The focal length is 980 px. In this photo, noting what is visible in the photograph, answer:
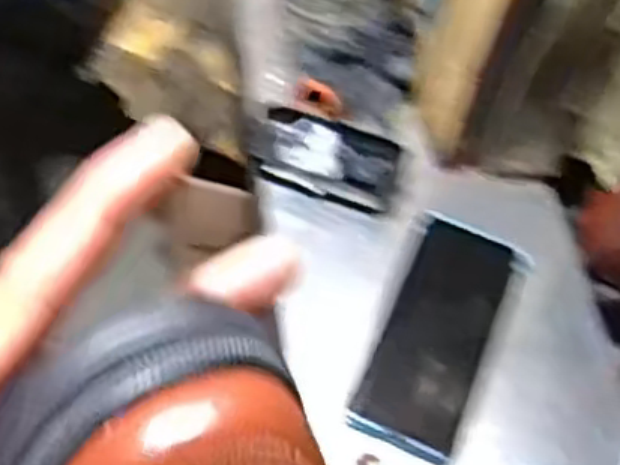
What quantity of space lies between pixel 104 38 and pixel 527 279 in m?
0.637

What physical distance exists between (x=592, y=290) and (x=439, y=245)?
0.115 metres

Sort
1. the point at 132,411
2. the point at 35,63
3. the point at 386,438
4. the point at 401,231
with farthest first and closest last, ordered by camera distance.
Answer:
the point at 35,63, the point at 401,231, the point at 386,438, the point at 132,411

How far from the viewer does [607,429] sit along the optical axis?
61.7 cm

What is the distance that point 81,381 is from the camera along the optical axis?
0.710ft

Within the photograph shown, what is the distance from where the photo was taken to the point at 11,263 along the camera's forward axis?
0.728 feet

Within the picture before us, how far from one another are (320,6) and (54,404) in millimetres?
556

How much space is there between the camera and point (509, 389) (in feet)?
2.028

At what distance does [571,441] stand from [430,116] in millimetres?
241

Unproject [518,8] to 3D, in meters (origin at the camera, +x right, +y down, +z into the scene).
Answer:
(0.121, -0.130, 0.569)

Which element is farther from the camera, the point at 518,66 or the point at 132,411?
the point at 518,66

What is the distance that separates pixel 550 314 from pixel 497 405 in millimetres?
78

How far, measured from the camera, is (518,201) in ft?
2.279

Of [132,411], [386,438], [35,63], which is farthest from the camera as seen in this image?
[35,63]

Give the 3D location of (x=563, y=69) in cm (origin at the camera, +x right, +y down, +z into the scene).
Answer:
(17.6, -11.3, 68.1)

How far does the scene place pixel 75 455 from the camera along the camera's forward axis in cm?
21.2

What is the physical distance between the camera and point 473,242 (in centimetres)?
67.0

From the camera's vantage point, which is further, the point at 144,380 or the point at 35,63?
the point at 35,63

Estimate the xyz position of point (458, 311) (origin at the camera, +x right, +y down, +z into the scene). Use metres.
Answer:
(0.098, 0.052, 0.651)

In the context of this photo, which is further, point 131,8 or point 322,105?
point 131,8

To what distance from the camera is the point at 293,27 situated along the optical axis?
734mm

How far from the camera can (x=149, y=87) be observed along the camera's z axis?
44.29 inches

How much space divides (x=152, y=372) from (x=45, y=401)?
0.082ft
